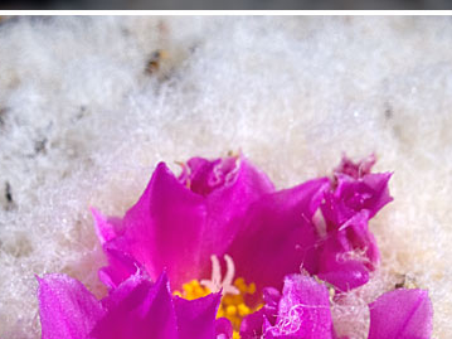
Prompt: what is distance of the magenta flower located at (244, 233) to the camera
Round it.
Response: 0.09 m

Prompt: The flower cluster located at (222, 304) is how far from the camera? Round it.
Response: 0.09 m

Prompt: From this vantage point, how far off is the spot at pixel (111, 311)? Round it.
Response: 0.08 m

Prompt: Along the viewing direction, how far away is the spot at pixel (315, 251)? Round it.
Response: 0.09 m

Prompt: What's the camera's distance to the flower center located at (229, 294)? Round it.
Response: 0.09 m

Prompt: From where this photo was taken, how far away is the spot at pixel (447, 298)? Round it.
Response: 0.09 m

Prompt: What's the camera's distance to the spot at pixel (88, 183)? Round it.
Response: 0.09 m

